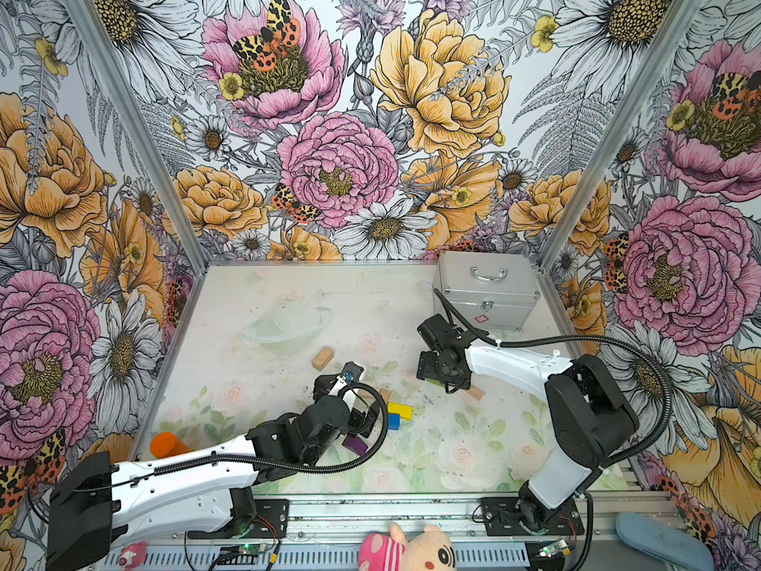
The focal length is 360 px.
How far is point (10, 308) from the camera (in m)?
0.586
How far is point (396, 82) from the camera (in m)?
0.850
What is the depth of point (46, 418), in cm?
65.2
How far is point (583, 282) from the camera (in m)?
1.084
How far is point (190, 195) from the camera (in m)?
1.066
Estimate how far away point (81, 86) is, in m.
0.742
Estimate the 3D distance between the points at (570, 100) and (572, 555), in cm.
100.9
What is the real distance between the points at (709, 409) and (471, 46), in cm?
88.7
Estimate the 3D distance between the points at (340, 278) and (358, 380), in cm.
59.4
